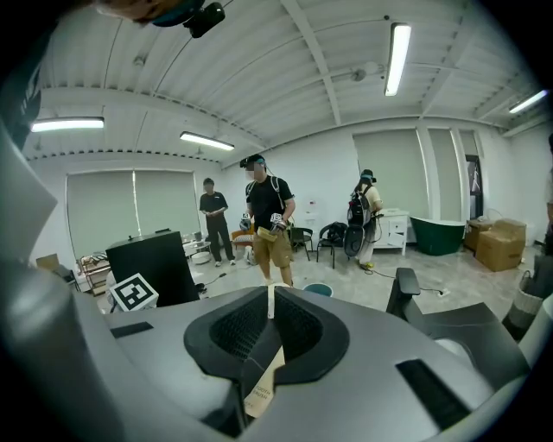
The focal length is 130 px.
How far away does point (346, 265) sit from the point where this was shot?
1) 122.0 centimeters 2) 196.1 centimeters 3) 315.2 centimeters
2)

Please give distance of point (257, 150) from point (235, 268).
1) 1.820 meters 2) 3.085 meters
2)

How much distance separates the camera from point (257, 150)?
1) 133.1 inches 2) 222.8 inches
1)

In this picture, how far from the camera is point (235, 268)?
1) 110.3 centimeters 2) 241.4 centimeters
2)

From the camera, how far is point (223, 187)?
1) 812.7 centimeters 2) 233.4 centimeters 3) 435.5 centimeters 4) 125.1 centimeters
3)

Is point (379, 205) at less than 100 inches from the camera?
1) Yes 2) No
1)

